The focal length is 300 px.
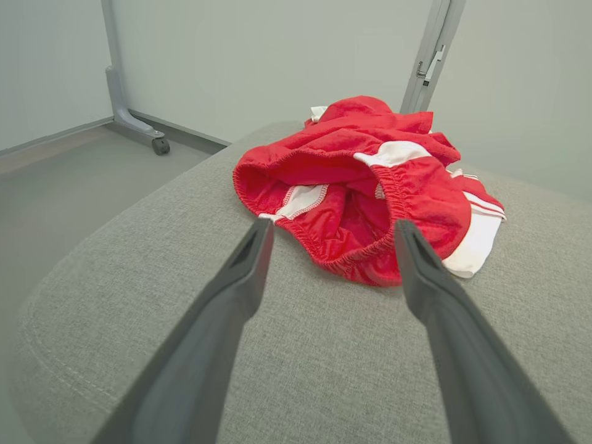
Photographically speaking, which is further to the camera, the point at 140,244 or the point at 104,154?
the point at 104,154

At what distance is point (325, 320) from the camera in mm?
214

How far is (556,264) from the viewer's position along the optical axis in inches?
10.26

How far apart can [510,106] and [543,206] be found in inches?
15.29

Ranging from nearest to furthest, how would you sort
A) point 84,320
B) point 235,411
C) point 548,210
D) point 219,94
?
1. point 235,411
2. point 84,320
3. point 548,210
4. point 219,94

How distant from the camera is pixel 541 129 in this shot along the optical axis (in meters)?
0.610

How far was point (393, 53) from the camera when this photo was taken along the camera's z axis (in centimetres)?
64.9

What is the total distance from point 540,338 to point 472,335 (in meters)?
0.212

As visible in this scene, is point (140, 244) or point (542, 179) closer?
point (140, 244)

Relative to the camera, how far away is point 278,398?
182 mm

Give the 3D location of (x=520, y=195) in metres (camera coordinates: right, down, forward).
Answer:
(0.296, -0.034, 0.367)

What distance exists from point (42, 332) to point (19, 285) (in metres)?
0.578

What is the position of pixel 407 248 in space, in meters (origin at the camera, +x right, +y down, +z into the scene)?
(0.034, 0.008, 0.088)

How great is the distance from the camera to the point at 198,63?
34.46 inches

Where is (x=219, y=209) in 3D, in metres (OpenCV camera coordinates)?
(-0.074, -0.012, 0.300)

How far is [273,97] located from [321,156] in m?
0.645

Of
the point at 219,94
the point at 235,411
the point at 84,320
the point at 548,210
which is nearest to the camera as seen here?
the point at 235,411

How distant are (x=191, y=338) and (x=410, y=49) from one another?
0.750 metres

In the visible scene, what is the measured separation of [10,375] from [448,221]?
31.1cm

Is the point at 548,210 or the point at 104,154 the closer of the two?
the point at 548,210

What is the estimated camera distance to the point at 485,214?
0.988 feet

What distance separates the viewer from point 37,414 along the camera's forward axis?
196 millimetres

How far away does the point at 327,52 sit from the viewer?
708 millimetres
